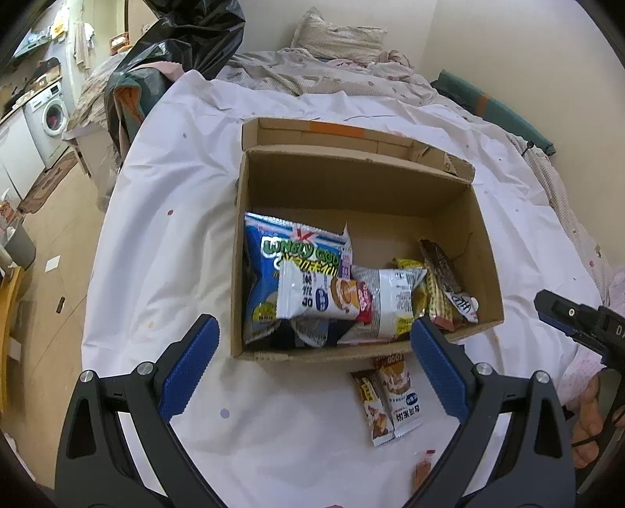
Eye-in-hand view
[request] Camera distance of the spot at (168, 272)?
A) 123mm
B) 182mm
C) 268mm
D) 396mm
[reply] C
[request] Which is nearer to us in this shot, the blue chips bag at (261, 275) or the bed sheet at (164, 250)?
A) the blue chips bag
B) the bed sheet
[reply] A
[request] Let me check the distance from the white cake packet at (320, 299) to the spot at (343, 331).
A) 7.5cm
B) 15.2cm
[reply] A
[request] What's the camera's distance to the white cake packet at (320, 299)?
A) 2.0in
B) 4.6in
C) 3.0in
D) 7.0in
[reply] D
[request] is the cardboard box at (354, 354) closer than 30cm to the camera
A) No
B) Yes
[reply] B
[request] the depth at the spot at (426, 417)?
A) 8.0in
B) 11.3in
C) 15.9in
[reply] A
